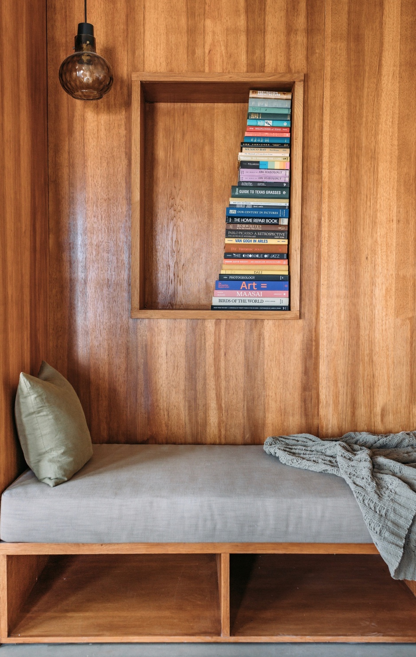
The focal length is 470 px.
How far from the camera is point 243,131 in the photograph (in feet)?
7.70

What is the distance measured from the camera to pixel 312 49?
86.1 inches

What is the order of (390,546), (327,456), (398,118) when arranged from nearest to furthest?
(390,546), (327,456), (398,118)

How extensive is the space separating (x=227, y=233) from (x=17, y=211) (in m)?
0.93

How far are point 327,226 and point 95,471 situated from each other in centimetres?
148

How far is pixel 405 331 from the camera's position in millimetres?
2254

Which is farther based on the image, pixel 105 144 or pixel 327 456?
pixel 105 144

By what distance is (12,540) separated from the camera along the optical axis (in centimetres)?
155

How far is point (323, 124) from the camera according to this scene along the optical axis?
221 centimetres

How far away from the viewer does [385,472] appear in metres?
1.70

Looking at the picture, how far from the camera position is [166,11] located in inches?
85.2

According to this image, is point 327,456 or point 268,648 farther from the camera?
point 327,456

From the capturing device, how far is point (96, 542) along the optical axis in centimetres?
156

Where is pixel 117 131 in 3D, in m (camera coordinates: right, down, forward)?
(-0.42, -0.92, 2.21)

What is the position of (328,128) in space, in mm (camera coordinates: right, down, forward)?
(563, -931, 2203)

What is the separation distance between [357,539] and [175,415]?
0.99m

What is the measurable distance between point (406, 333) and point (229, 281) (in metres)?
0.88

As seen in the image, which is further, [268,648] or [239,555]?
[239,555]

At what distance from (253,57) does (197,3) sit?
35cm

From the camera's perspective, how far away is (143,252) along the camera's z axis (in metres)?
2.32

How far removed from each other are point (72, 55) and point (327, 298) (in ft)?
4.89

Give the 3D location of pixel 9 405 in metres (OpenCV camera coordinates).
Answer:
(-0.72, 0.28, 1.72)

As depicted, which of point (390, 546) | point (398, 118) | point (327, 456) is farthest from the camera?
point (398, 118)
